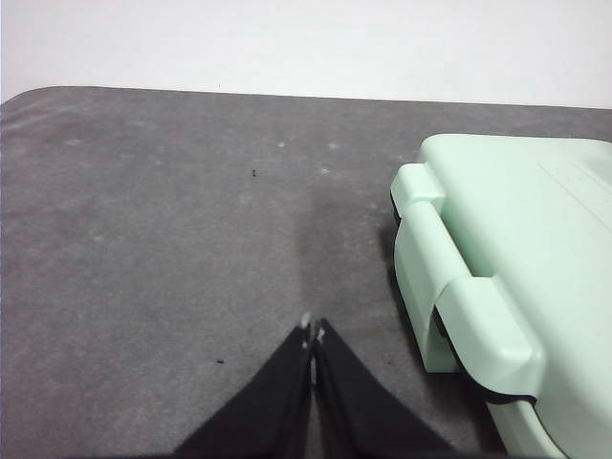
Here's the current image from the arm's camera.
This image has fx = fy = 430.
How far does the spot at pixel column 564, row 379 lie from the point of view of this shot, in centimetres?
roughly 16.1cm
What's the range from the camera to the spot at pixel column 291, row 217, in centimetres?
roughly 38.9cm
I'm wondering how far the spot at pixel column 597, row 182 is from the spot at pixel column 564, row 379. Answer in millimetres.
roughly 164mm
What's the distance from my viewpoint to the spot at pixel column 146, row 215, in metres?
roughly 0.378m
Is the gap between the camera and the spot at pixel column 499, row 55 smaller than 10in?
no
